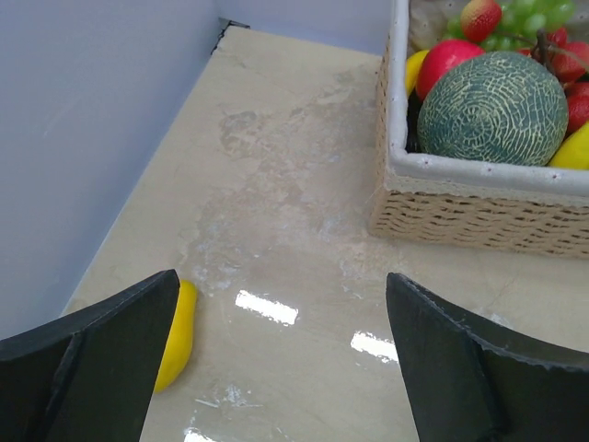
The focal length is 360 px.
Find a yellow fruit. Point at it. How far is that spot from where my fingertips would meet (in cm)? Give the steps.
Where the fingertips would meet: at (280, 283), depth ≈ 14.8 cm
Yellow fruit: at (179, 345), depth ≈ 36.6 cm
Forward = object depth - fingertip depth = 36.6 - 14.8 = 21.8 cm
Right of the fingertips ≈ -11.6 cm
Down from the fingertips ≈ 10.1 cm
Total distance = √(forward² + right² + down²) = √(21.8² + (-11.6)² + 10.1²) = 26.7 cm
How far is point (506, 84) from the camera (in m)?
0.27
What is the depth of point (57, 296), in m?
0.43
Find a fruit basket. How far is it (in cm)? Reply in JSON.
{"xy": [433, 198], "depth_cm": 33.7}
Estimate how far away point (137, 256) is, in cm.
45.1
